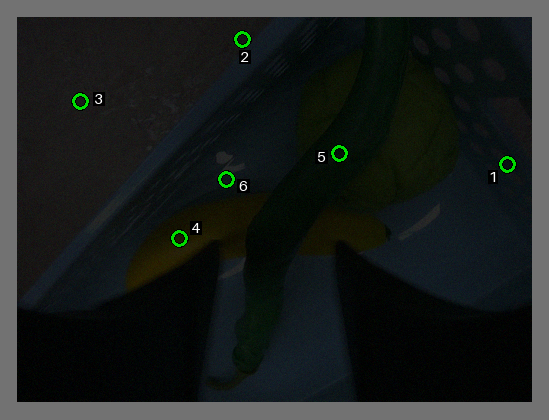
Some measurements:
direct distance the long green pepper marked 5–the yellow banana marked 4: 9.7 cm.
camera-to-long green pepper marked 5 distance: 9.7 cm.
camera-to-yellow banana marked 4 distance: 15.8 cm.
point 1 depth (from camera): 13.3 cm.
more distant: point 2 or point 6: Point 6.
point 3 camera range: 16.9 cm.
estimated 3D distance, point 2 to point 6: 7.2 cm.
